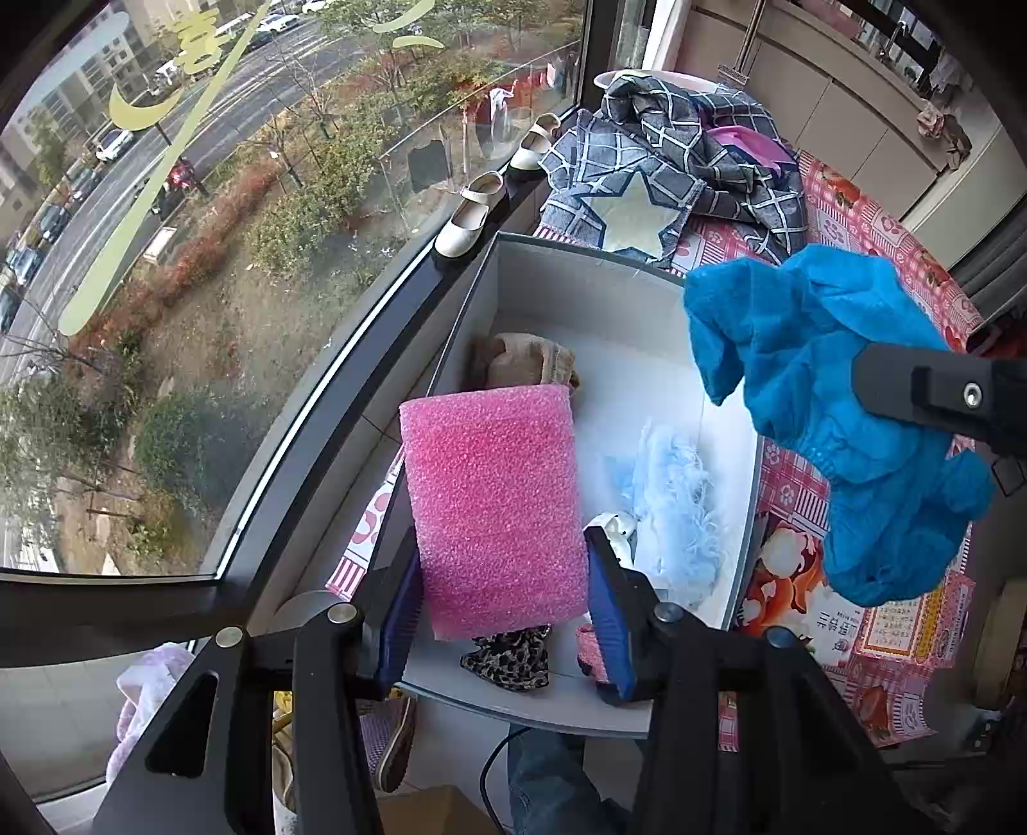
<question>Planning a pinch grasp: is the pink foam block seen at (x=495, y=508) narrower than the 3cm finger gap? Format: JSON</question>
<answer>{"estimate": false}</answer>
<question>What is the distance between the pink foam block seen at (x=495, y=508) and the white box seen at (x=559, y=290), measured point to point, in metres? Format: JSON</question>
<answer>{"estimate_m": 0.23}</answer>
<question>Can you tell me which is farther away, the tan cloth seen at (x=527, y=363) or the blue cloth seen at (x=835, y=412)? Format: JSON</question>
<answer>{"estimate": "tan cloth"}</answer>
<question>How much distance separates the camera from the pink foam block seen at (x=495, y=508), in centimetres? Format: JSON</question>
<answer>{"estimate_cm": 10}</answer>
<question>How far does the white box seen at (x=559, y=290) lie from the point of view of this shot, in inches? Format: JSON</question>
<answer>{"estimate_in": 11}</answer>
